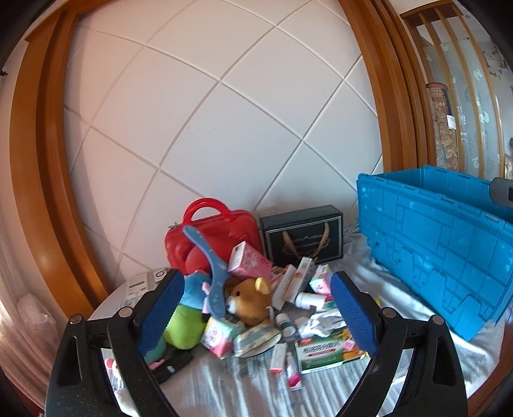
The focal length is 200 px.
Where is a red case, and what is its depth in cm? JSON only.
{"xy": [227, 229], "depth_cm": 54.7}
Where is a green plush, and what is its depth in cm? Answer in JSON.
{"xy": [184, 330], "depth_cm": 36.9}
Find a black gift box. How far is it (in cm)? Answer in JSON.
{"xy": [294, 235], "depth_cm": 61.1}
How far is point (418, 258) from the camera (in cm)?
33.1
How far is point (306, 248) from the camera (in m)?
0.63
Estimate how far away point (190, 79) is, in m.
0.59
